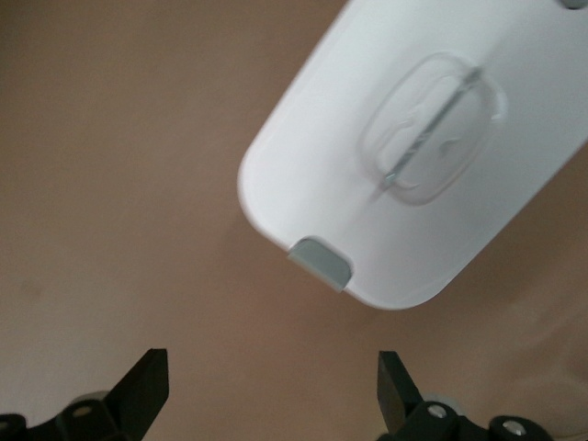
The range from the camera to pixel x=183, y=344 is 55 cm.
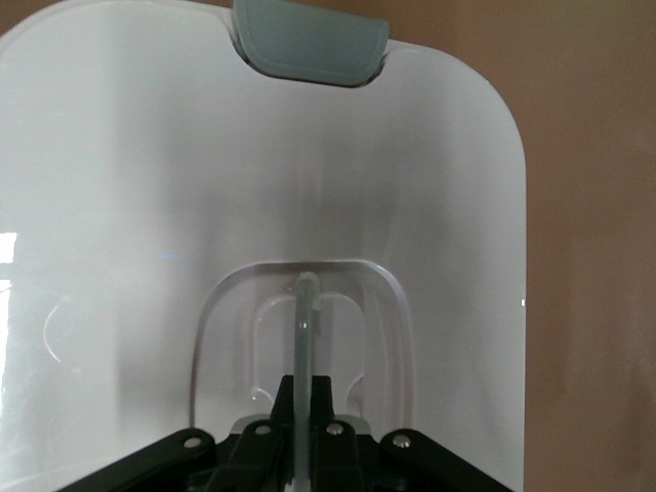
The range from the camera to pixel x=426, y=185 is 22 cm.
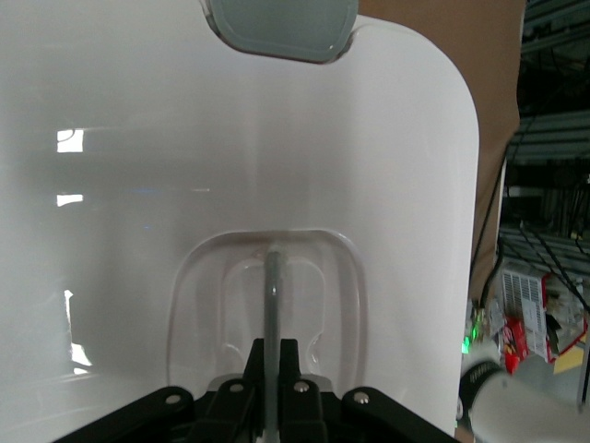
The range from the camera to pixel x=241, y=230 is 18 cm.
